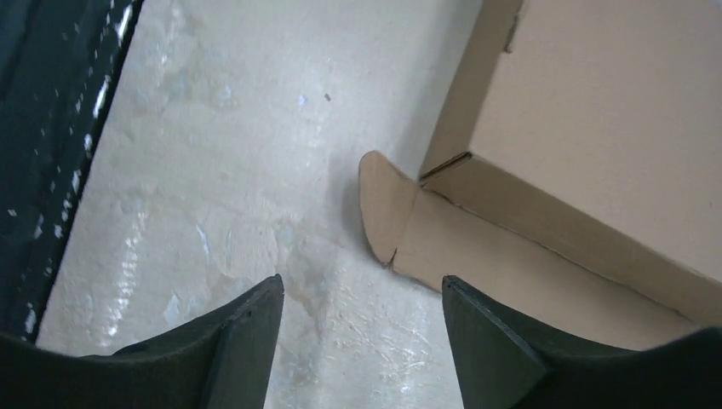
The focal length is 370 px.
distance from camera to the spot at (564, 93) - 19.8 centimeters.
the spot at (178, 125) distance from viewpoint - 20.4 centimeters.
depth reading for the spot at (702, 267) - 21.0 centimeters.
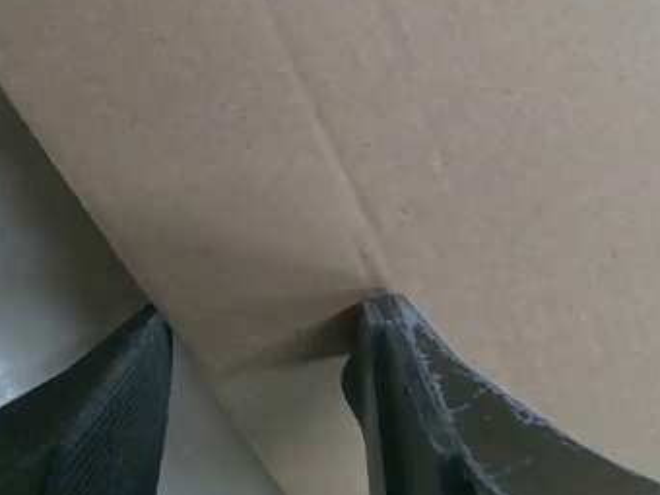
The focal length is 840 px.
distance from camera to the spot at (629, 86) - 13.5 centimeters.
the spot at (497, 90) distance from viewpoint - 13.0 centimeters.
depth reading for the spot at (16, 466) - 7.9 centimeters.
